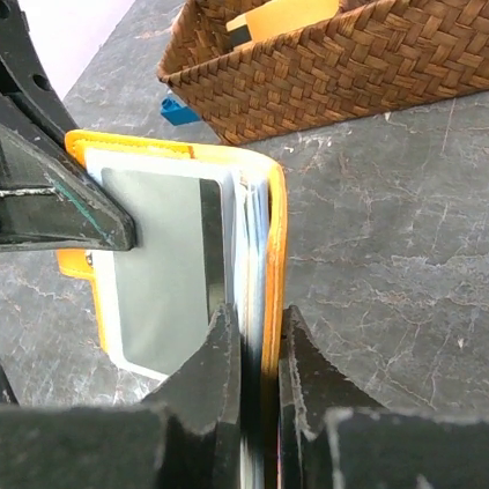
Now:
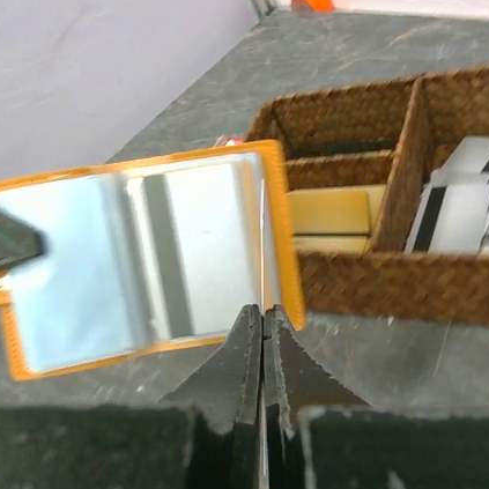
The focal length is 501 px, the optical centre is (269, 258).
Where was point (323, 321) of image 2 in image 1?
[314, 138]
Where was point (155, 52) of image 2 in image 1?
out of view
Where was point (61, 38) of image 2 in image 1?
out of view
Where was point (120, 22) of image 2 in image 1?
out of view
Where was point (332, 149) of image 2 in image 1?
out of view
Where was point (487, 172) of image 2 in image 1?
out of view
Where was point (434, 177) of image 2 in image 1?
out of view
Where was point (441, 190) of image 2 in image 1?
out of view
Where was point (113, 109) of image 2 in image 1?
[92, 2]
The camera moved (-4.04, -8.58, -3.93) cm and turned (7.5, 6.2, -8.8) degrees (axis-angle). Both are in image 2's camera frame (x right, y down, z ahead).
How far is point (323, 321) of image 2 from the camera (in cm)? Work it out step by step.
In image 1: (314, 138)
Lens distortion: small
Corrected for the turn = (314, 138) rotated by (-7.5, -6.2, 8.8) degrees = (272, 210)
Parallax in y = 210 - 321 = -111 px
Pixels from centre = 210 - 258 = -48 px
Depth = (focal length * move down - pixels from centre * move ahead) / parallax = (501 * (-8.58) - (-48) * (-3.93)) / (-111) = (-4298.58 - 188.64) / (-111) = -4487.22 / (-111) = 40.4 cm
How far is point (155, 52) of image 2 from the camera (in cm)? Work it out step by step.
In image 1: out of view, so can't triangulate
Depth by eye ~ 78.9 cm
